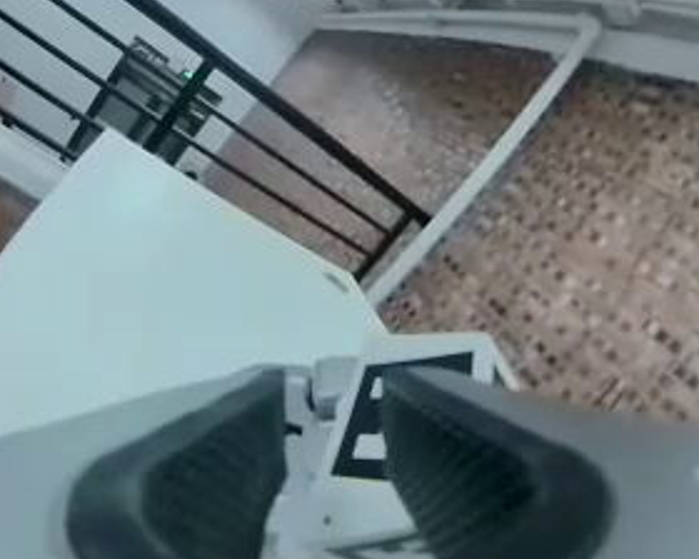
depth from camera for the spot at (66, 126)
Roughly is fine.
about 389 cm

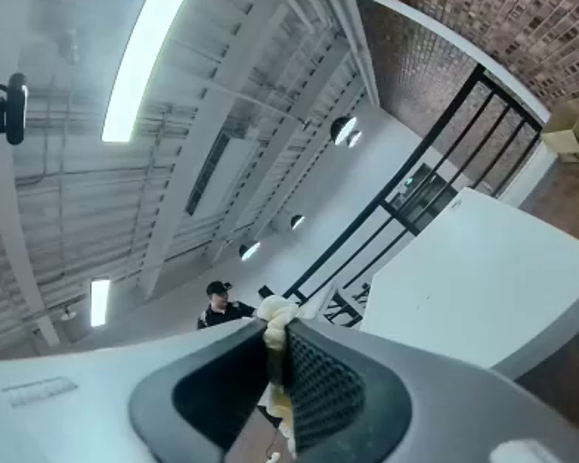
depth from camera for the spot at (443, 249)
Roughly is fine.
about 62 cm

